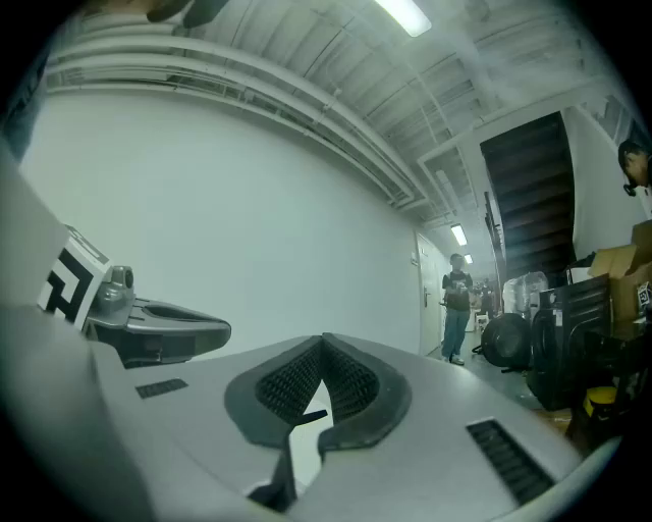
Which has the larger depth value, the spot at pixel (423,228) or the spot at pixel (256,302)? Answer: the spot at pixel (423,228)
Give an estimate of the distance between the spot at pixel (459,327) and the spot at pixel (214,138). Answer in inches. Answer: 127.6in
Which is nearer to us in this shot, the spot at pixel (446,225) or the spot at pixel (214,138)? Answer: the spot at pixel (214,138)
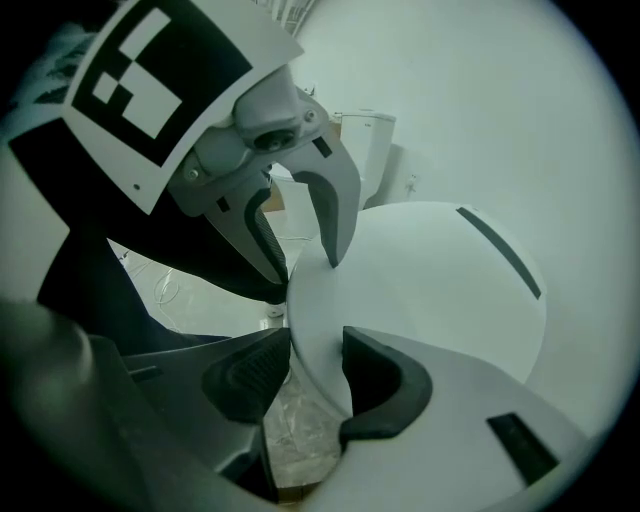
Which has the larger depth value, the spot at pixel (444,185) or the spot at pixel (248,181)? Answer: the spot at pixel (444,185)
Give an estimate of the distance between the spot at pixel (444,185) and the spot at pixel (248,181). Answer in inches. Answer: 30.2in
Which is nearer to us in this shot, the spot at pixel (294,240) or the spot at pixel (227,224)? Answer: the spot at pixel (227,224)
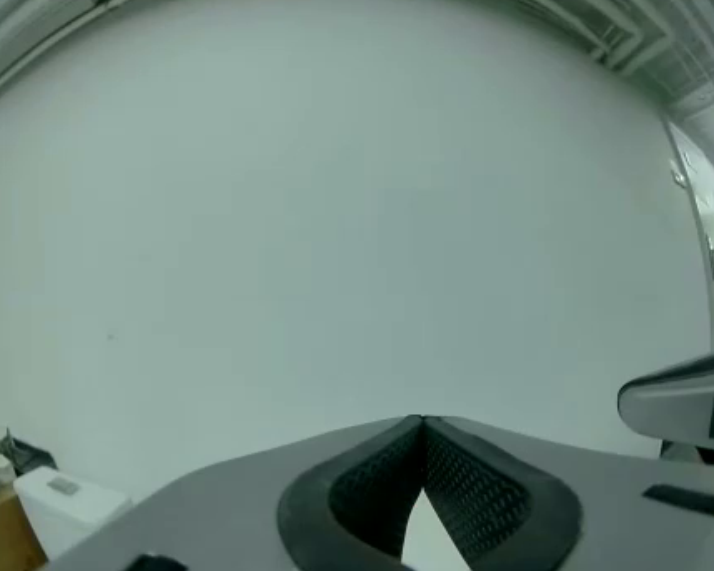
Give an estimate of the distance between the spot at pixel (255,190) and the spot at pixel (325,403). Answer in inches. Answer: 20.1in
